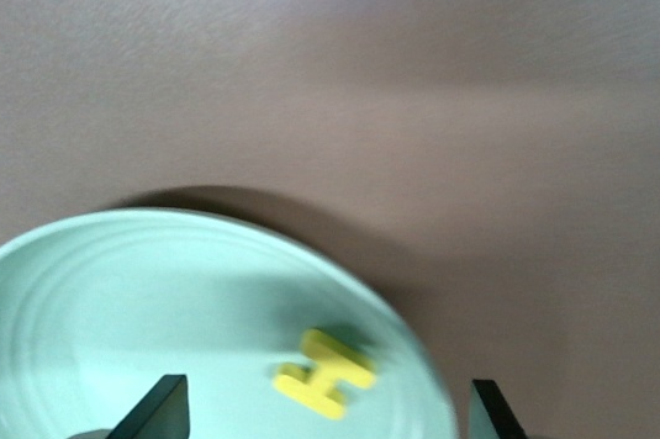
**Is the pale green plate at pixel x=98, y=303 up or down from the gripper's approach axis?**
It's up in the gripper's frame.

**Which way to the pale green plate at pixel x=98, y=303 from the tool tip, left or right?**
The answer is left.

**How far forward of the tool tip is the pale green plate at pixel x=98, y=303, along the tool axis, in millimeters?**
27 millimeters.

